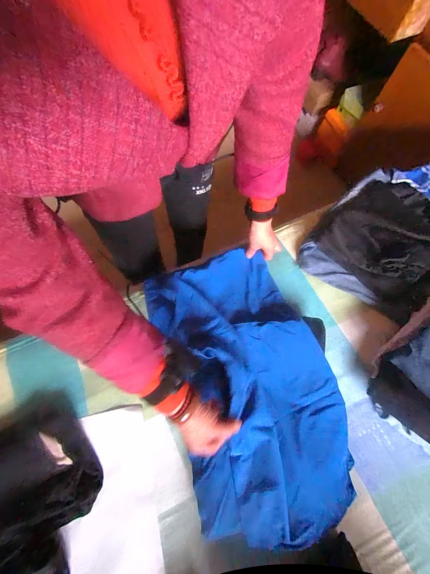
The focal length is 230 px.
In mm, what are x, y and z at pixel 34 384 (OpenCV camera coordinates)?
(-391, 211, 497)

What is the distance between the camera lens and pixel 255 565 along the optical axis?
1.322ft

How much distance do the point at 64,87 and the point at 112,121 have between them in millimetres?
25

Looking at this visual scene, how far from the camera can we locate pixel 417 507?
0.435 meters

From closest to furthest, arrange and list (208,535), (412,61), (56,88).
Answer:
(56,88), (208,535), (412,61)

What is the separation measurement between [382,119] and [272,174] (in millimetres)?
1011

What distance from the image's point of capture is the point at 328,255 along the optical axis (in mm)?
559

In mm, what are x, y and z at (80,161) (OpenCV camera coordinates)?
(-84, -78, 144)

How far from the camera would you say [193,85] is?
15.0 centimetres

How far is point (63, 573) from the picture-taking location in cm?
39.7

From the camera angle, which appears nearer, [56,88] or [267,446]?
[56,88]

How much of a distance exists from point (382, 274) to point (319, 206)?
1.020 m

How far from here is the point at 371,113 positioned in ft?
3.334

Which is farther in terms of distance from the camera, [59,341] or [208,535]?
[208,535]

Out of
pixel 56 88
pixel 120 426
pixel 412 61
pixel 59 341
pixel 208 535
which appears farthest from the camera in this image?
pixel 412 61

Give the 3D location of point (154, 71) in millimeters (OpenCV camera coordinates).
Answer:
(-39, -141, 151)

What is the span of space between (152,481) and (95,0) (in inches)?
24.88

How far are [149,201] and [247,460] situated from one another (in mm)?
504

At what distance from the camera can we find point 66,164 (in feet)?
0.467

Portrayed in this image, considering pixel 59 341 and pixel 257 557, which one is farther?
pixel 257 557

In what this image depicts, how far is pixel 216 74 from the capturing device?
156 mm

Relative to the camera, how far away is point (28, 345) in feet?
1.718

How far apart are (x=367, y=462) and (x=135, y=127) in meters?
0.649
